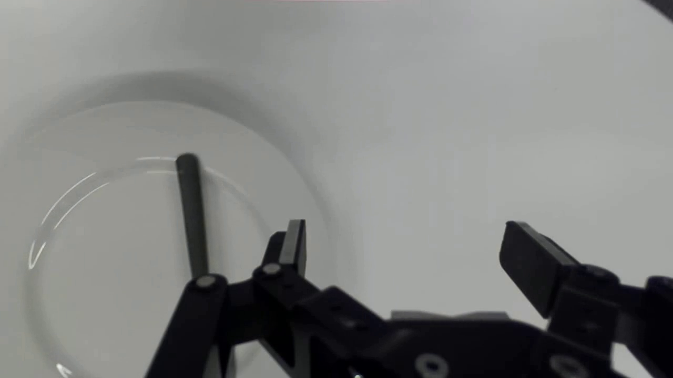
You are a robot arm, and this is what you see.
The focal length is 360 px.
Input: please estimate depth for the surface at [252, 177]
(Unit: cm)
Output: 25.9 cm
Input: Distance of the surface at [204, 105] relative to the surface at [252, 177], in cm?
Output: 7.0 cm
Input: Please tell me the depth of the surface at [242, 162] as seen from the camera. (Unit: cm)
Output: 25.7 cm
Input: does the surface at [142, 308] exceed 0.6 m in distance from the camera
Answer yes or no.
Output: no
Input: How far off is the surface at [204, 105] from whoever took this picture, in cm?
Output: 27.4 cm
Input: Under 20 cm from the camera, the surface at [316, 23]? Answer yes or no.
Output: no
